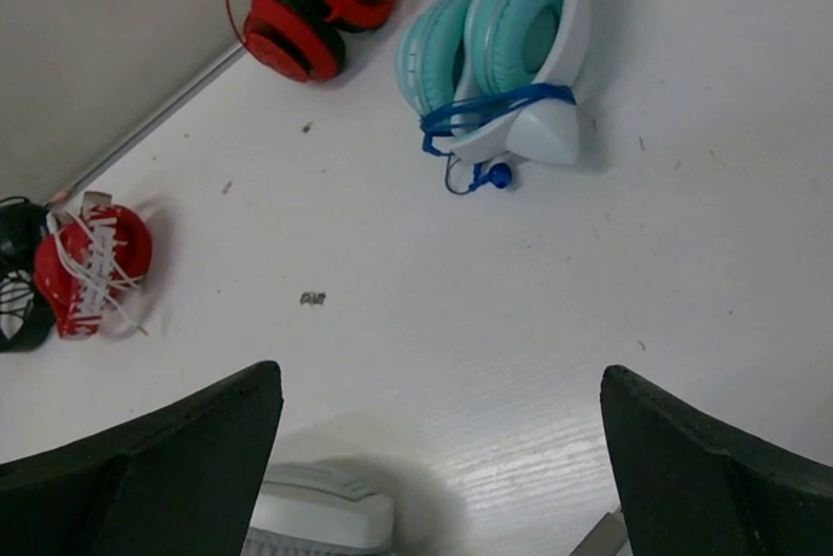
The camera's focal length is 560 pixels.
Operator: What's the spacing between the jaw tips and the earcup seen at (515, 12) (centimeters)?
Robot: Looks like 27.4 centimeters.
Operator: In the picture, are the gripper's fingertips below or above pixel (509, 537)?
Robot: The gripper's fingertips appear above pixel (509, 537) in the picture.
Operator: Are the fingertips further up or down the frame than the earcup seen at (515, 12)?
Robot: In the frame, the fingertips appear further down.
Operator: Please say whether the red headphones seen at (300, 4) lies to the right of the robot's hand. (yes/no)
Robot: No
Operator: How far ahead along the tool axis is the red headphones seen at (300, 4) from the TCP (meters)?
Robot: About 0.390 meters along the axis.
